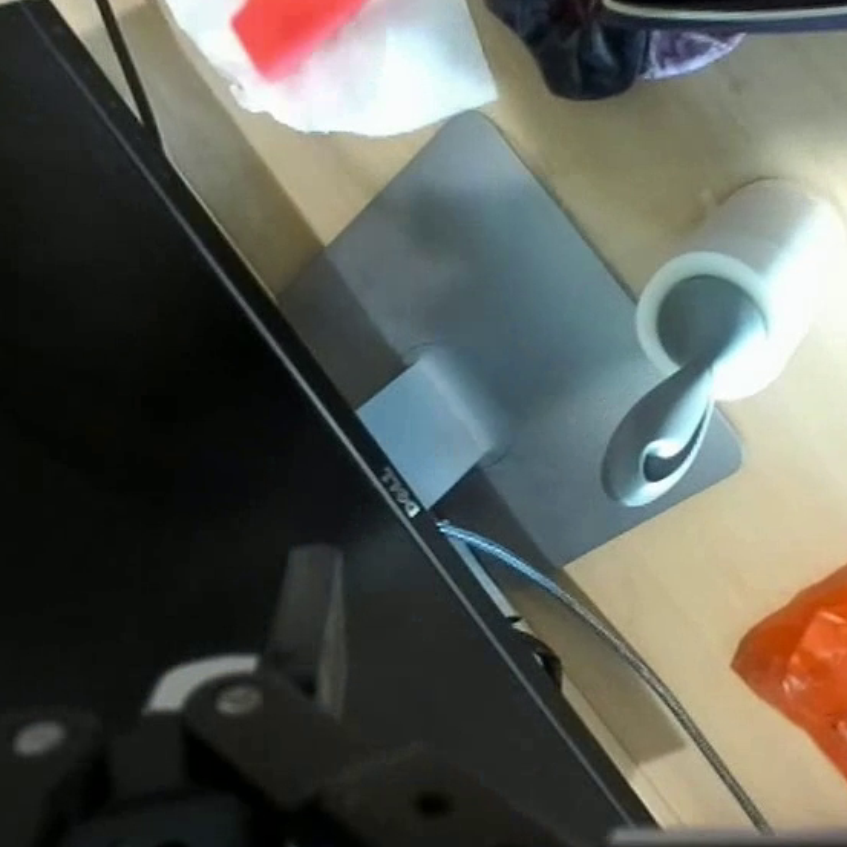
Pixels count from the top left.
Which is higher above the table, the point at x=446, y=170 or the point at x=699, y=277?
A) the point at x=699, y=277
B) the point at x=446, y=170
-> A
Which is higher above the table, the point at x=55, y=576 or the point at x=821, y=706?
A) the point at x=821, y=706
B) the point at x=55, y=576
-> B
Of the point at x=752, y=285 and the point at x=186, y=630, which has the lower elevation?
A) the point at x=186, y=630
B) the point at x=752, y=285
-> B
